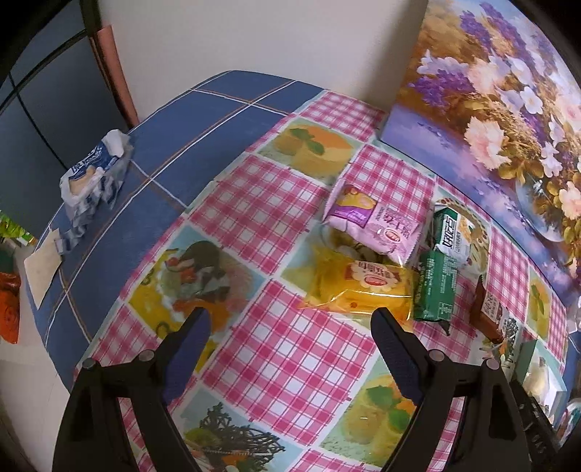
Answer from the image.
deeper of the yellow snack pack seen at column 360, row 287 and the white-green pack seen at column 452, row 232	the white-green pack
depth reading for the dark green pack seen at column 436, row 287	7 in
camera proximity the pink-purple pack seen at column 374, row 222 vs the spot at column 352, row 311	the spot at column 352, row 311
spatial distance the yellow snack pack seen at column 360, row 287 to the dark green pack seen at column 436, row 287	4 in
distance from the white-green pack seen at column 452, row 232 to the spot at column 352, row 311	6 in
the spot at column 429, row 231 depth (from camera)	10 in
